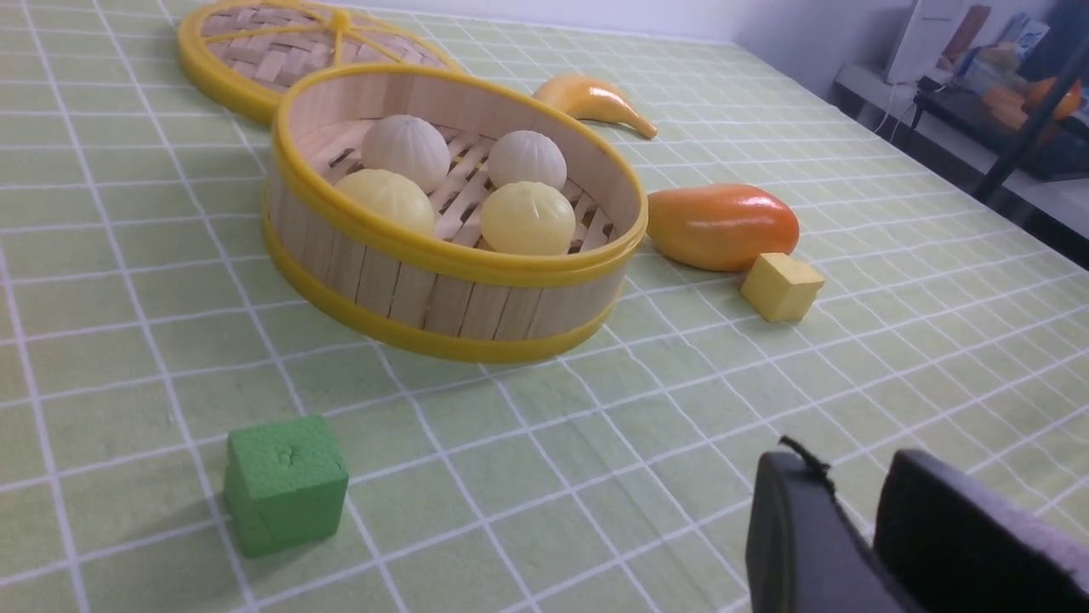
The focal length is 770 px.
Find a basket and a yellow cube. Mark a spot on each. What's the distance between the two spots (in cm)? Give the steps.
Basket: pixel (463, 303), depth ~ 38.3 cm
Yellow cube: pixel (780, 286), depth ~ 52.1 cm
Gap in the image plane ~ 20.0 cm
Depth gap = 52.1 - 38.3 = 13.8 cm
Distance = sqrt(gap in the image plane**2 + depth gap**2) = sqrt(20.0**2 + 13.8**2) = 24.3 cm
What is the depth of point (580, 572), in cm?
32.2
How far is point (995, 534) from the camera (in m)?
0.093
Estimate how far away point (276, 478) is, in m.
0.273
